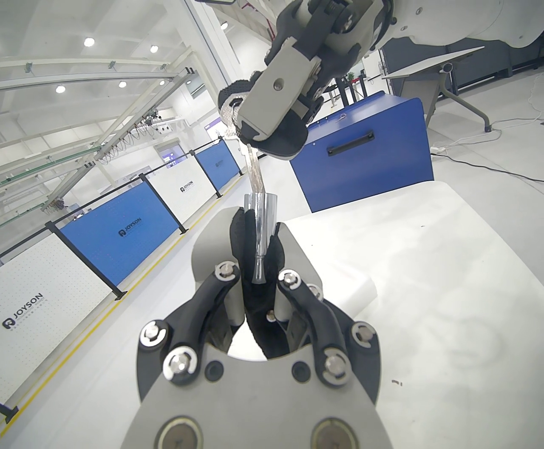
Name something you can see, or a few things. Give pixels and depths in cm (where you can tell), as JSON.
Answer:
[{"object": "silver key", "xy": [256, 170]}, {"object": "small chrome lock", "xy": [260, 211], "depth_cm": 11.7}, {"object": "blue cabinet", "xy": [364, 157], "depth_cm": 63.4}]

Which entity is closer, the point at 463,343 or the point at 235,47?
the point at 463,343

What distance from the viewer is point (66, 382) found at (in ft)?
5.215

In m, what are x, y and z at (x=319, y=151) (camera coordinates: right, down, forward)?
(0.197, -0.257, 0.672)

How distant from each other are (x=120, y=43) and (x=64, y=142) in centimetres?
269.1

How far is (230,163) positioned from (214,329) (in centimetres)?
547.5

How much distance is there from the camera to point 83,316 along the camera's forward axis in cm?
228.0

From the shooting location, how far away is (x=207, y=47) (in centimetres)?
451.9

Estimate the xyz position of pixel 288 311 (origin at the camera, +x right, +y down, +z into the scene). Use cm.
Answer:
(1.2, 3.6, 8.7)

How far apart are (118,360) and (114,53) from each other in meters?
6.074

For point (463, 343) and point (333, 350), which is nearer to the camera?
point (333, 350)

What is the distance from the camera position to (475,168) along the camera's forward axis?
1.431 metres

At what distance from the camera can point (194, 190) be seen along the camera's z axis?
414.3 centimetres

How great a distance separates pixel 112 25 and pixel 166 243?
14.711 ft

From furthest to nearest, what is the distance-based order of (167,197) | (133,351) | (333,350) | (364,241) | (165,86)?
1. (165,86)
2. (167,197)
3. (133,351)
4. (364,241)
5. (333,350)

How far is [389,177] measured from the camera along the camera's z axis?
643 mm

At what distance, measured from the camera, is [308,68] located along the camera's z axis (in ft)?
0.329

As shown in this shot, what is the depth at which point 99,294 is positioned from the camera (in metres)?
2.469
